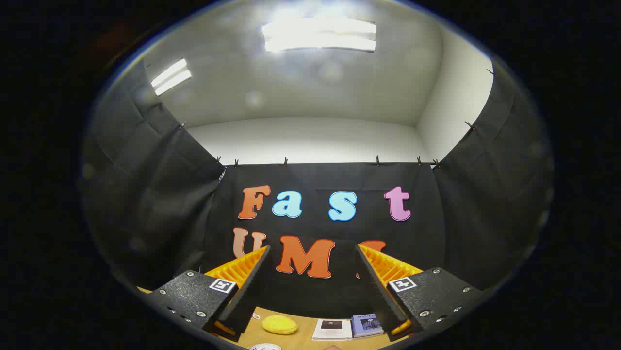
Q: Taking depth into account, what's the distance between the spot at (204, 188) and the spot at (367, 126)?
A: approx 9.2 feet
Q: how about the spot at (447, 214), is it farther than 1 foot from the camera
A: Yes.
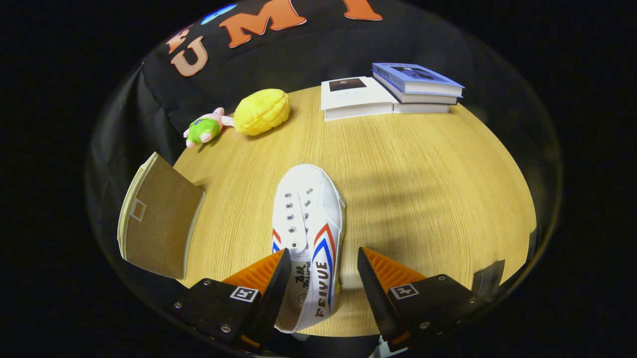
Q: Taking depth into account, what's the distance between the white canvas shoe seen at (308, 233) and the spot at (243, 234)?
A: approx 0.5 feet
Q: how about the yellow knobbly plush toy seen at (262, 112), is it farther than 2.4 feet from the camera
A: No.
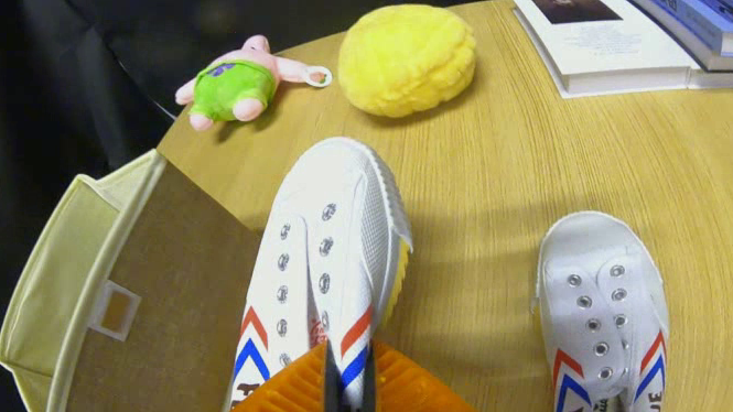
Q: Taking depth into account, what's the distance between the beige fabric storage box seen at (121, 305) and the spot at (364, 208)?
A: approx 0.6 feet
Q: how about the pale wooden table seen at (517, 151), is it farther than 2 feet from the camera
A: No.
